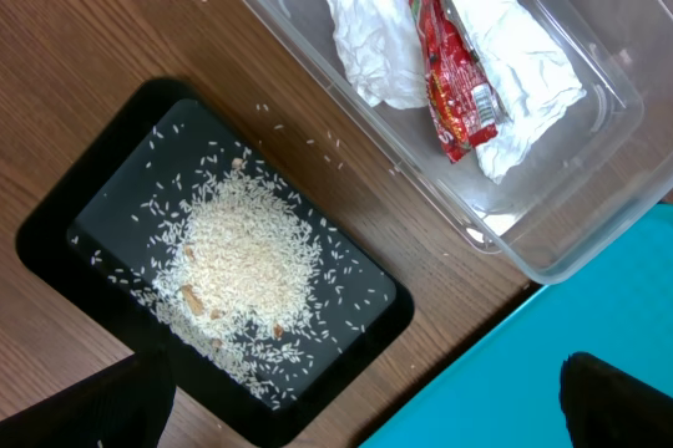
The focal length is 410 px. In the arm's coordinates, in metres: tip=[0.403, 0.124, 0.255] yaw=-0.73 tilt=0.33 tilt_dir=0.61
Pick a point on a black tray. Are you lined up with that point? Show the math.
Black tray: at (165, 128)
Where the gripper would land: (345, 222)
Gap right in the image ≈ -0.148 m
Gap up in the image ≈ 0.078 m
Image right, in the arm's axes = (cos(yaw), sin(yaw)) = (cos(-0.73), sin(-0.73)) = (0.745, -0.667)
Image up, in the arm's axes = (-sin(yaw), cos(yaw)) = (0.667, 0.745)
Move = gap right · image right + gap up · image up = -0.148 · (0.745, -0.667) + 0.078 · (0.667, 0.745) = (-0.058, 0.157) m
Target = tip + move = (0.403, 0.124) + (-0.058, 0.157) = (0.345, 0.281) m
Length of the move = √((-0.058)² + 0.157²) = 0.167 m
Lined up (within 0.02 m)? 0.167 ≥ 0.02, so no
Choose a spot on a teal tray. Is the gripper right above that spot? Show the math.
Teal tray: at (661, 310)
Where the gripper would land: (345, 222)
Gap right in the image ≈ 0.301 m
Gap up in the image ≈ -0.083 m
Image right, in the arm's axes = (cos(yaw), sin(yaw)) = (cos(-0.73), sin(-0.73)) = (0.745, -0.667)
Image up, in the arm's axes = (-sin(yaw), cos(yaw)) = (0.667, 0.745)
Move = gap right · image right + gap up · image up = 0.301 · (0.745, -0.667) + (-0.083) · (0.667, 0.745) = (0.169, -0.263) m
Target = tip + move = (0.403, 0.124) + (0.169, -0.263) = (0.572, -0.139) m
Length of the move = √(0.169² + (-0.263)²) = 0.313 m
Lined up (within 0.02 m)? 0.313 ≥ 0.02, so no
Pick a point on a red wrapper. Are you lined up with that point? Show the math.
Red wrapper: at (464, 110)
Where the gripper would land: (345, 222)
Gap right in the image ≈ 0.092 m
Gap up in the image ≈ 0.093 m
Image right, in the arm's axes = (cos(yaw), sin(yaw)) = (cos(-0.73), sin(-0.73)) = (0.745, -0.667)
Image up, in the arm's axes = (-sin(yaw), cos(yaw)) = (0.667, 0.745)
Move = gap right · image right + gap up · image up = 0.092 · (0.745, -0.667) + 0.093 · (0.667, 0.745) = (0.131, 0.008) m
Target = tip + move = (0.403, 0.124) + (0.131, 0.008) = (0.534, 0.132) m
Length of the move = √(0.131² + 0.008²) = 0.131 m
Lined up (within 0.02 m)? 0.131 ≥ 0.02, so no
